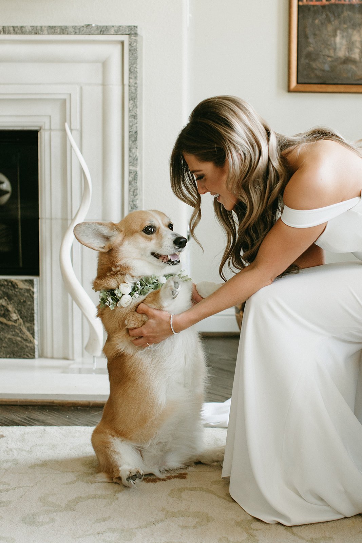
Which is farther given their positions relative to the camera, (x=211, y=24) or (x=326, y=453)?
(x=211, y=24)

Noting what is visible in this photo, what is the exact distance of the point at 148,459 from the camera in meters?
1.37

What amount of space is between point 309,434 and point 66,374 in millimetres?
1519

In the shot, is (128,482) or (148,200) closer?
(128,482)

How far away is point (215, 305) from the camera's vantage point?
126 centimetres

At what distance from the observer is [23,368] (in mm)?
2471

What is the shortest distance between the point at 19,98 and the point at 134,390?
1866 mm

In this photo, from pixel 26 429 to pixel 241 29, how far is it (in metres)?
2.77

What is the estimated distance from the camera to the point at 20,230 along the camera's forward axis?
2738 millimetres

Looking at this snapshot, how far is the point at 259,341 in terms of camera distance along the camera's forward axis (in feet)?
3.85

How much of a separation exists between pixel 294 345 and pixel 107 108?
5.86ft

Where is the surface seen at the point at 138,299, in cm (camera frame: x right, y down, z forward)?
(-12, 8, 139)

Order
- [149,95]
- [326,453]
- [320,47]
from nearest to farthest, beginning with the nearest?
[326,453] < [149,95] < [320,47]

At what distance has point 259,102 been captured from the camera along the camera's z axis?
126 inches

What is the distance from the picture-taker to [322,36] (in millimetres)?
3076

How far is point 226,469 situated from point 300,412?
0.32 meters

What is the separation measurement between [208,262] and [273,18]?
1.67 m

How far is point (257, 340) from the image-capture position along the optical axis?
1.17 meters

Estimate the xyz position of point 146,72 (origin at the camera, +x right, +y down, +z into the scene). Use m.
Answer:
(-0.18, -1.04, 2.45)

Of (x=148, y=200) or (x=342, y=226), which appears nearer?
(x=342, y=226)

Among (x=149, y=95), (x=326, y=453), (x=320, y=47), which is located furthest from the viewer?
(x=320, y=47)

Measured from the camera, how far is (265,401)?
1.16 m

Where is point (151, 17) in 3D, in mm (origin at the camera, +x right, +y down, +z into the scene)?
(-150, -1307, 2430)
